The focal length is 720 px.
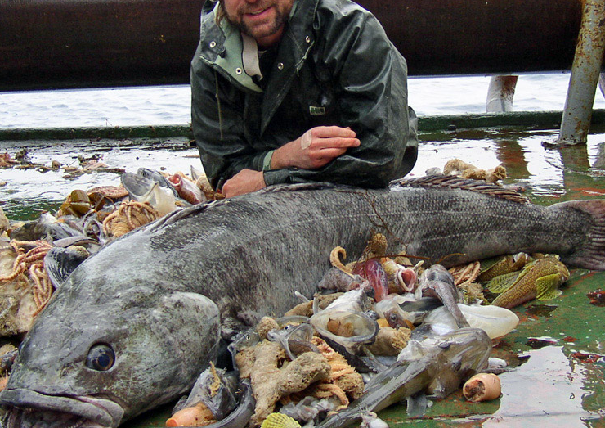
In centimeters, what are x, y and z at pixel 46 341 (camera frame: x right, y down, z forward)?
(-87, 43, 244)

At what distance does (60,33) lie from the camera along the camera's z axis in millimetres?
6906

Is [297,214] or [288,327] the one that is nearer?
[288,327]

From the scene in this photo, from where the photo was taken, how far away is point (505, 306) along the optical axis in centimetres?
336

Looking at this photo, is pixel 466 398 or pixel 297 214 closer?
pixel 466 398

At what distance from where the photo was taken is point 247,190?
13.2 feet

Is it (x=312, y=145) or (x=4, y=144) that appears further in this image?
(x=4, y=144)

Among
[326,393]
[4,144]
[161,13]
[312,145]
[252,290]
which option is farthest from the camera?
[4,144]

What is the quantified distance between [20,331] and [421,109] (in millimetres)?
15684

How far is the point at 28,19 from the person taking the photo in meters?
6.86

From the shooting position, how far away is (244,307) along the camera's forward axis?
3.08 m

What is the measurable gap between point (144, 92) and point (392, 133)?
919 inches

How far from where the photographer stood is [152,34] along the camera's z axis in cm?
695

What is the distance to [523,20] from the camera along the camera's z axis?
7.09 metres

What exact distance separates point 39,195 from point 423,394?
4363mm

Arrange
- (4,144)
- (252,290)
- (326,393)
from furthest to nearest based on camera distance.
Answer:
(4,144) → (252,290) → (326,393)

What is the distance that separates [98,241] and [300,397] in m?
1.90

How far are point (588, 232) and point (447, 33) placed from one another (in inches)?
144

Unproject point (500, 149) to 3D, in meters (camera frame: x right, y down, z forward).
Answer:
(1.97, -0.64, 7.14)

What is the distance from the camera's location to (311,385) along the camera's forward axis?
8.19 feet

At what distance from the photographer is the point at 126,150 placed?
7.89 m

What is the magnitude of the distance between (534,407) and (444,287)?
76 cm

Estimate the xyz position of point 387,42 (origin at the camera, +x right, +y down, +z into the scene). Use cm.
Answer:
(46, -94, 392)
